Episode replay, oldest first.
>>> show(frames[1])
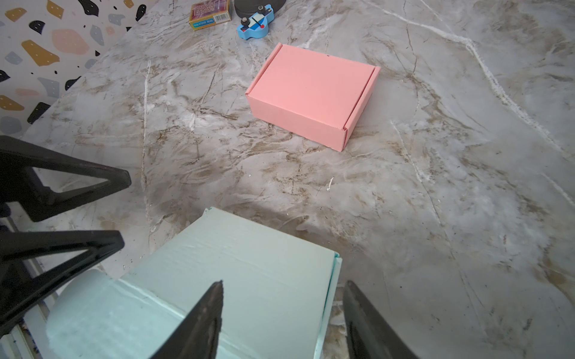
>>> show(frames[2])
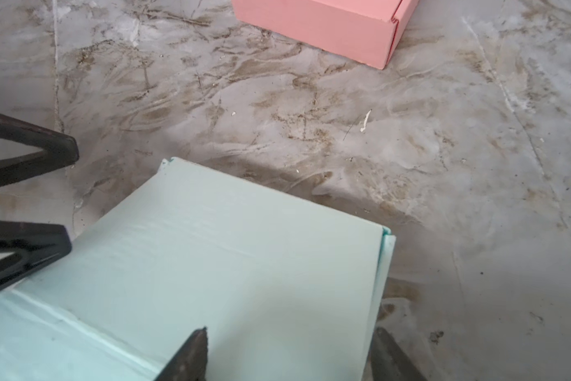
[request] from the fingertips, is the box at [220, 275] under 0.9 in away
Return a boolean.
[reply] False
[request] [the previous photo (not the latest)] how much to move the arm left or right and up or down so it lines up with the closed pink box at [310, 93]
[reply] Right 1.6 in, up 2.4 in.
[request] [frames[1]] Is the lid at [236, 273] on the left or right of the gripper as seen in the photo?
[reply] Left.
